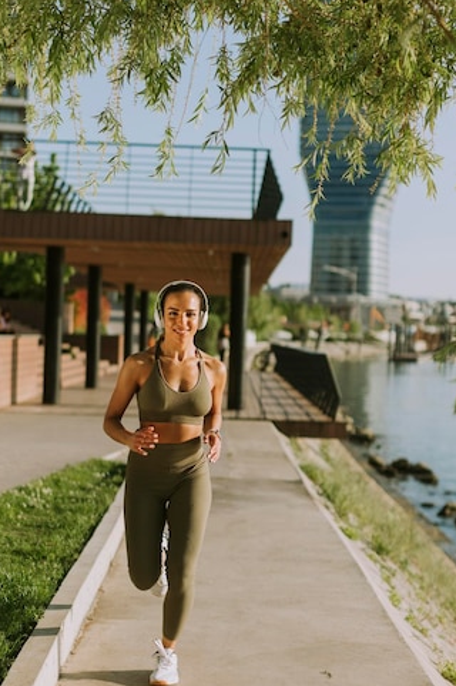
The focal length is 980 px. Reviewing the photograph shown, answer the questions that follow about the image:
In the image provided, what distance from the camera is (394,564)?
35.7 feet

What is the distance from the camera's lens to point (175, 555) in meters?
4.64

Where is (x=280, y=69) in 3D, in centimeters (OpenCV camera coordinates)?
(30, -156, 558)

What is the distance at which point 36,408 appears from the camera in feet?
64.2

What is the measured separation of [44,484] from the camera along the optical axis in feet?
35.0

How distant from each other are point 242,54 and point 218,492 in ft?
21.5

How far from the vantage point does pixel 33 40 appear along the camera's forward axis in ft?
18.6

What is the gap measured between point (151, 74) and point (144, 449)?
2.34 meters

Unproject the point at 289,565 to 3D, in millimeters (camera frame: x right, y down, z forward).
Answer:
(488, 1748, 7721)

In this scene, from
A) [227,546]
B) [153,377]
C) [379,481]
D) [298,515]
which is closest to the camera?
[153,377]

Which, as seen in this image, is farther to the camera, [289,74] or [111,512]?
[111,512]

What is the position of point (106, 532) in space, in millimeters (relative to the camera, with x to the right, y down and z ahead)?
(-979, 1523, 7906)

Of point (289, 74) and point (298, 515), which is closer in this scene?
point (289, 74)

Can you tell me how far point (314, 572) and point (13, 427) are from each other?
9998 millimetres

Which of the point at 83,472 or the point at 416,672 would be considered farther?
the point at 83,472

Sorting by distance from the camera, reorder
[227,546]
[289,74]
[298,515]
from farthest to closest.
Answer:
[298,515], [227,546], [289,74]

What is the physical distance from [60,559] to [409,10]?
441 centimetres

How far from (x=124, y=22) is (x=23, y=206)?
14457mm

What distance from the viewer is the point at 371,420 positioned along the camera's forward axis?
4691 centimetres

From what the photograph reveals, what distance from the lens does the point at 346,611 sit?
6420mm

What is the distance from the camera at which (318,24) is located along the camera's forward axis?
5.52 metres

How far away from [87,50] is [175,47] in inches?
20.6

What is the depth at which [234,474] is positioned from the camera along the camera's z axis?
12597 millimetres
